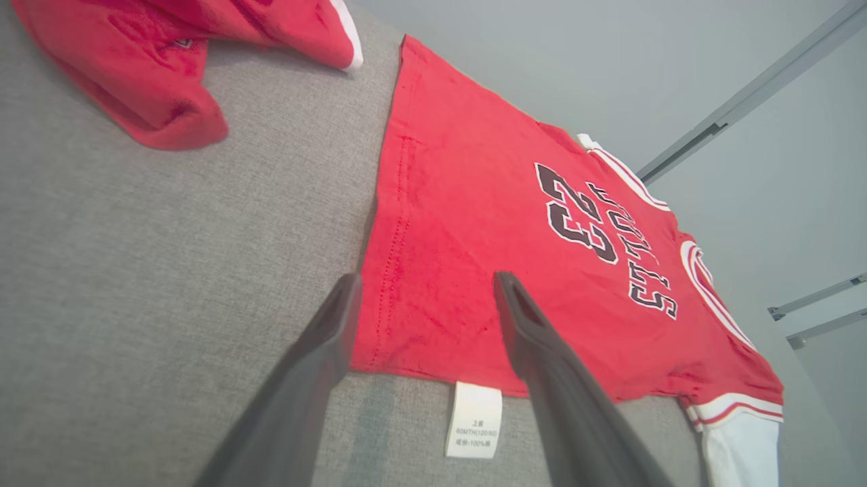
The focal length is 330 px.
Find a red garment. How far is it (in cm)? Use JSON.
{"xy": [124, 44], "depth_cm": 12.1}
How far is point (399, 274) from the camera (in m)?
0.157
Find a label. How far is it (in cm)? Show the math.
Location: (477, 413)
Edges: (469, 457), (481, 386)
Apparent size = √((481 − 469)² + (457 − 386)²) = 72 px
True size ≈ 3.0 cm
Depth = focal length × true size ÷ apparent size = 330 × 3.0 ÷ 72 = 13.8 cm
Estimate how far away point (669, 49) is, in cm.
61.5
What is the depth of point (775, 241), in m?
0.970
